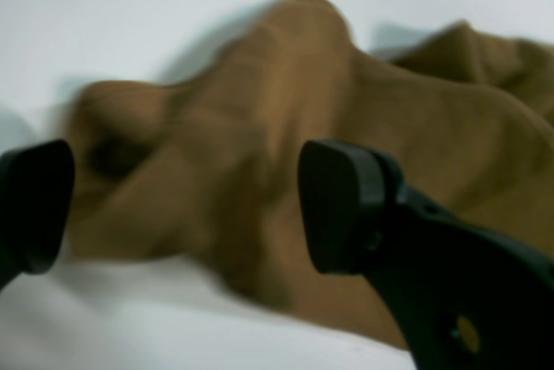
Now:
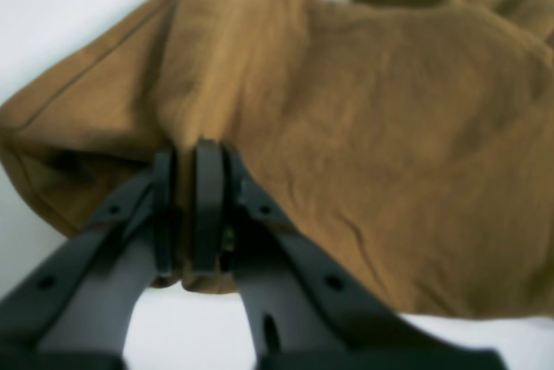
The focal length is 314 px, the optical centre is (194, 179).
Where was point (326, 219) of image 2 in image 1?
hidden
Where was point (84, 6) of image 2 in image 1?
[120, 55]
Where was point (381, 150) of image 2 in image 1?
hidden
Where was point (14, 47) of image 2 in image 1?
[52, 86]
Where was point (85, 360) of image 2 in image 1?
on the gripper
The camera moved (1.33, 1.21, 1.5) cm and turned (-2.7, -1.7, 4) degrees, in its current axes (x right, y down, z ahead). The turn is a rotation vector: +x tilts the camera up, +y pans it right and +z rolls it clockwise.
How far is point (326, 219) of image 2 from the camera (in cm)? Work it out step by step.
In image 1: hidden, so can't triangulate
Depth: about 14.5 cm
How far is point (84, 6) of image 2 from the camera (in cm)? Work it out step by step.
In image 1: (120, 55)
Lens distortion: small
Without the rotation = (120, 55) rotated by (2.7, 1.7, -4) degrees = (119, 44)
Shift in y = 44 - 6 = 38 px
Pixels from centre = 44 - 179 = -135 px
Depth = (focal length * move down - pixels from centre * move ahead) / shift = (314 * 1.21 - (-135) * 1.5) / 38 = (379.94 - (-202.5)) / 38 = 582.44 / 38 = 15.3 cm
